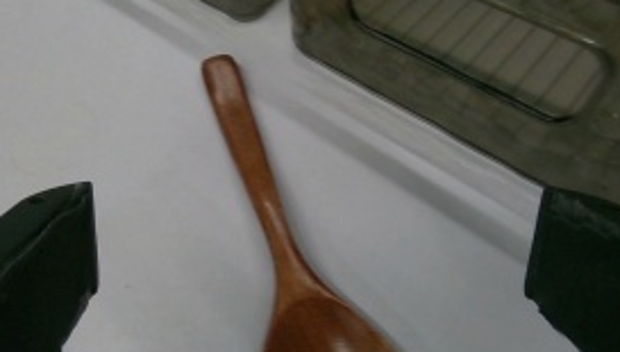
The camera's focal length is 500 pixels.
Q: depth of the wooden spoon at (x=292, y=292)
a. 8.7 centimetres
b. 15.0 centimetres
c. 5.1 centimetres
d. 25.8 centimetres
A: b. 15.0 centimetres
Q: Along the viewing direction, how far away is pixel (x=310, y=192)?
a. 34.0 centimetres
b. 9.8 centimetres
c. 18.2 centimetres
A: c. 18.2 centimetres
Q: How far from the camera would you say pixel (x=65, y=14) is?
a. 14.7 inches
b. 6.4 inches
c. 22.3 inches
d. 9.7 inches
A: d. 9.7 inches
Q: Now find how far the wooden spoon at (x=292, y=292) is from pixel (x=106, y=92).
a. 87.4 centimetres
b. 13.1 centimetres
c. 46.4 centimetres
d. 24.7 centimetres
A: b. 13.1 centimetres
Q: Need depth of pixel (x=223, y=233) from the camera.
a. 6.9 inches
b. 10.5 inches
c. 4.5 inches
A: a. 6.9 inches
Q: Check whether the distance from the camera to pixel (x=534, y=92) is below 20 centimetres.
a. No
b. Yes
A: b. Yes
